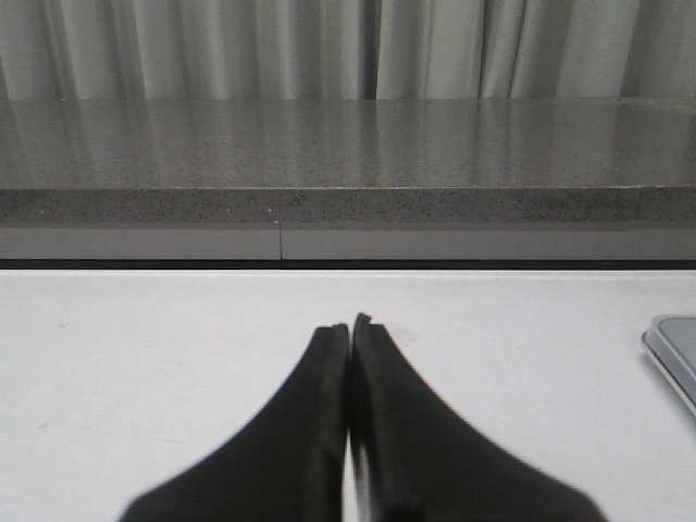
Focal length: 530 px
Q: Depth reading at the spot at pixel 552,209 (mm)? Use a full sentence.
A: The distance between the lens and the spot at pixel 552,209 is 556 mm.
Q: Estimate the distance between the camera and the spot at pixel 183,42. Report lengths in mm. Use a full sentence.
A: The spot at pixel 183,42 lies at roughly 1117 mm from the camera.
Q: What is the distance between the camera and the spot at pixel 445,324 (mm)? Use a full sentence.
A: The distance from the camera to the spot at pixel 445,324 comes out to 487 mm.
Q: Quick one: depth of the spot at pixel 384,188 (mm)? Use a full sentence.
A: The depth of the spot at pixel 384,188 is 555 mm.
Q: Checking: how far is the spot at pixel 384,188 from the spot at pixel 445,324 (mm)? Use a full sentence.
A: The distance separating the spot at pixel 384,188 and the spot at pixel 445,324 is roughly 155 mm.
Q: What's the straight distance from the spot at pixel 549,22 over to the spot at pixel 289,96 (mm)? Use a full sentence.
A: The direct distance between the spot at pixel 549,22 and the spot at pixel 289,96 works out to 545 mm.
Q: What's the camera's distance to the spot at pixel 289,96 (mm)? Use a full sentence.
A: The spot at pixel 289,96 sits 1113 mm from the camera.
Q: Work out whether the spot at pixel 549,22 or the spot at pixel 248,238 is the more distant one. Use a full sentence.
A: Of the spot at pixel 549,22 and the spot at pixel 248,238, the one with the larger depth is the spot at pixel 549,22.
